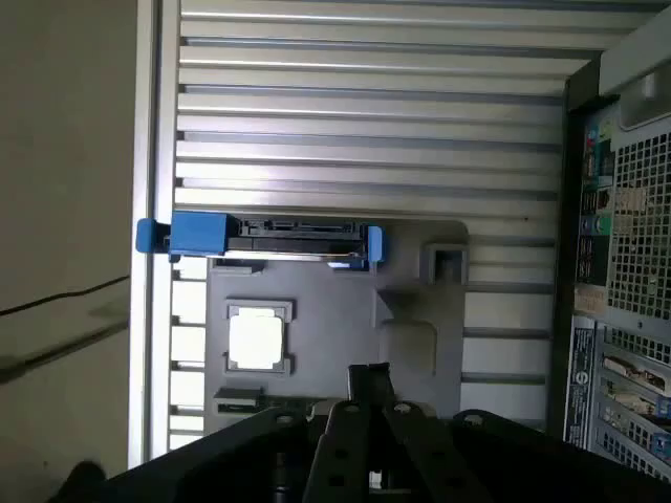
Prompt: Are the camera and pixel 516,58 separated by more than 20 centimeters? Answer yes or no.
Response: Yes

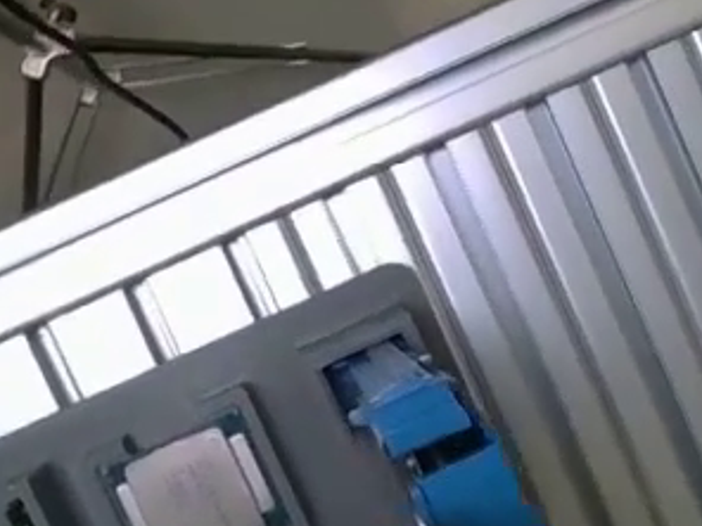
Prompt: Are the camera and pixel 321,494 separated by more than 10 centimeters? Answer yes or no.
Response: Yes

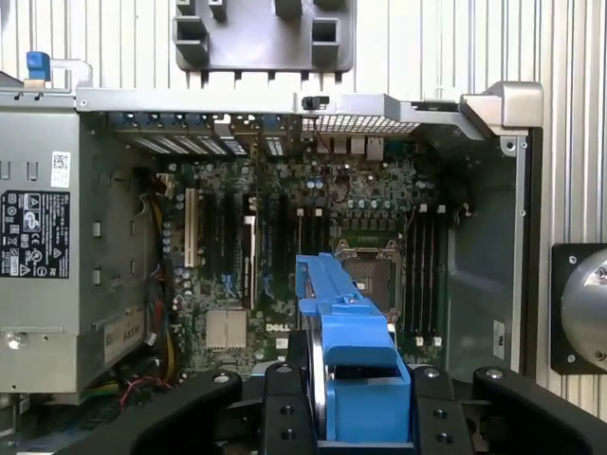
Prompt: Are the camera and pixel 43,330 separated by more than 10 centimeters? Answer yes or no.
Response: Yes

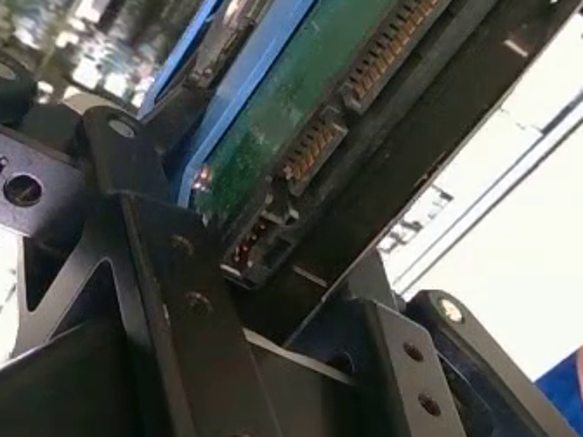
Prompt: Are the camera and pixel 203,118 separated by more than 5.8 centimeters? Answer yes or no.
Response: Yes

